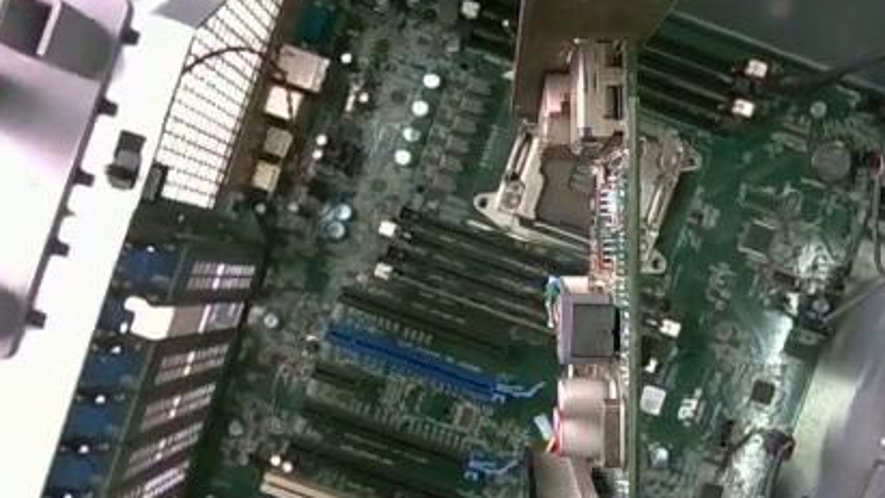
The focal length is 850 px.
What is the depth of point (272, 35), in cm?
39.4
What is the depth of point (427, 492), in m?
0.435
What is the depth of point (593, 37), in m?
0.130
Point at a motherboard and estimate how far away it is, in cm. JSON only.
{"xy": [427, 225], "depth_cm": 42.9}
